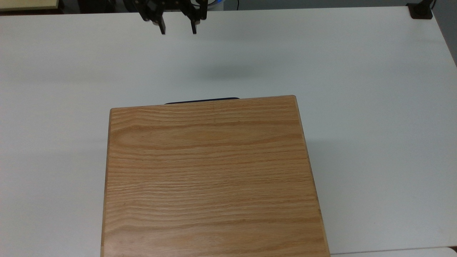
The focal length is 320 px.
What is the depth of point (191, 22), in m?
0.642
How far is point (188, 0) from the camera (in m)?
0.587
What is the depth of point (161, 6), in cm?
58.9
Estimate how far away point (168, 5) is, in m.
0.598
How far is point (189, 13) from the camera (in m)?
0.609
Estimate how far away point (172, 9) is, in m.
0.609
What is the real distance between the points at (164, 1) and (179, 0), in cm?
2.7
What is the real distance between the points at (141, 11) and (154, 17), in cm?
3.1
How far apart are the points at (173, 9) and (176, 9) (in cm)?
0.7
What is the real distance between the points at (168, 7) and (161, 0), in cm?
2.4
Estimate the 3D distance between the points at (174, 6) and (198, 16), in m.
0.054
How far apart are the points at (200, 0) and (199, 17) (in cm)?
4.3
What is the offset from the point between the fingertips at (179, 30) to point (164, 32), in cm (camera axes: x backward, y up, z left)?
0.8, -0.7, 3.0
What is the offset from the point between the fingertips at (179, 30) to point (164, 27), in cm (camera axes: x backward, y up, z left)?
1.2, 0.2, 3.0
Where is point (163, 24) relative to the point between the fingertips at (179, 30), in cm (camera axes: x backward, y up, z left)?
1.2, 1.0, 3.0
